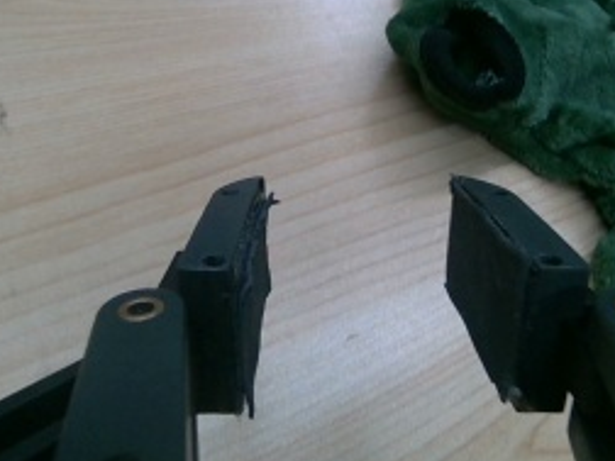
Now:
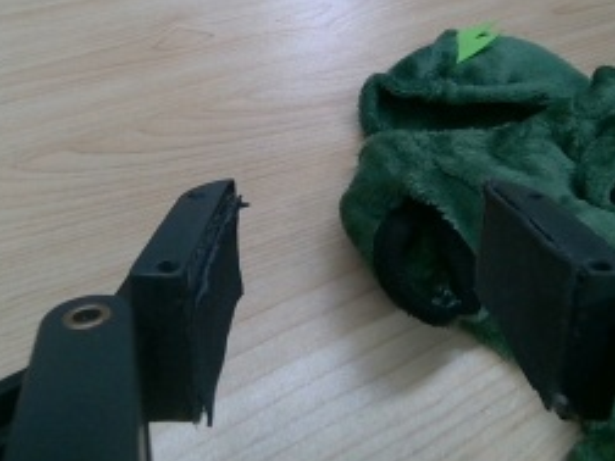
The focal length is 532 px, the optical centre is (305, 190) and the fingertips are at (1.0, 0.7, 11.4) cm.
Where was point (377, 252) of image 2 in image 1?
[424, 61]
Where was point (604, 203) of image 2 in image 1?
out of view
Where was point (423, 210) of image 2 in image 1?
[468, 17]
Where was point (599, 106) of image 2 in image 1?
out of view
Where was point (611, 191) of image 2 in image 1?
out of view
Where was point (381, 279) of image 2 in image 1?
[430, 82]
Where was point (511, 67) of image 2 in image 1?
out of view
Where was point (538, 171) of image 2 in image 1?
[575, 16]
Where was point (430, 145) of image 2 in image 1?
out of view
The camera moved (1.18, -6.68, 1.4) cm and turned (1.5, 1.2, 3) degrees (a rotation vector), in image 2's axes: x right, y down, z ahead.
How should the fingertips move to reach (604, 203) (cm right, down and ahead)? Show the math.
Match in image 1: out of view, so can't triangulate
Estimated depth ≈ 20.3 cm
Right of the camera = (x − centre x) × depth ÷ focal length = (604 − 305) × 20.3 ÷ 532 = 11.4 cm
Down from the camera = (y − centre y) × depth ÷ focal length = (203 − 190) × 20.3 ÷ 532 = 0.5 cm
From the fingertips = (right, down, depth) − fingertips = (11.4, 0.5, 20.3) − (1.0, 0.7, 11.4) = (10.4, -0.2, 8.9) cm
Between the fingers? no
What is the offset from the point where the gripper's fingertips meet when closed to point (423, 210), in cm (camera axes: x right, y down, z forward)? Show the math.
Match in image 1: (468, 17)
Lens distortion: small
Without the rotation = (468, 17) rotated by (-1.5, -1.2, -3) degrees = (446, 25)
Disparity in y = 25 − 210 = -185 px
Pixels from centre = 25 − 190 = -165 px
Depth = (focal length × move down − pixels from centre × move ahead) ÷ disparity = (532 × (-6.68) − (-165) × 1.4) ÷ (-185) = (-3553.76 − (-231)) ÷ (-185) = -3322.76 ÷ (-185) = 18.0 cm
Right of the camera = (x − centre x) × depth ÷ focal length = (423 − 305) × 18.0 ÷ 532 = 4.0 cm
Down from the camera = (y − centre y) × depth ÷ focal length = (210 − 190) × 18.0 ÷ 532 = 0.7 cm
From the fingertips = (right, down, depth) − fingertips = (4.0, 0.7, 18.0) − (1.0, 0.7, 11.4) = (3.0, 0.0, 6.6) cm
Between the fingers? no
